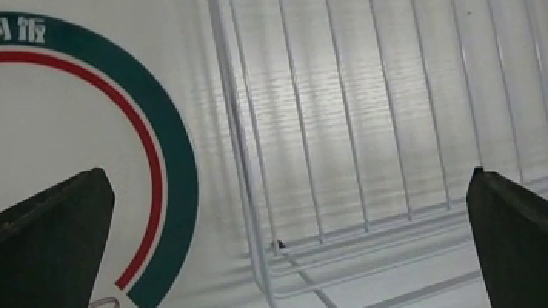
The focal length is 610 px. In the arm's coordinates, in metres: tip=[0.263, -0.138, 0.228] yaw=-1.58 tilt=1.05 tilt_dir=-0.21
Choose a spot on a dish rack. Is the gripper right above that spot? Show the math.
Dish rack: at (425, 3)
Spot straight below the gripper: (178, 190)
Error right in the image ≈ 0.170 m
Error up in the image ≈ 0.130 m
Image right, in the arm's axes = (cos(yaw), sin(yaw)) = (cos(-1.58), sin(-1.58)) = (-0.009, -1.000)
Image up, in the arm's axes = (-sin(yaw), cos(yaw)) = (1.000, -0.009)
Move = error right × image right + error up × image up = 0.170 × (-0.009, -1.000) + 0.130 × (1.000, -0.009) = (0.128, -0.171) m
Goal = tip + move = (0.263, -0.138) + (0.128, -0.171) = (0.391, -0.309) m
Distance to move = √(0.128² + (-0.171)²) = 0.214 m
Lined up (within 0.02 m)? 0.214 ≥ 0.02, so no
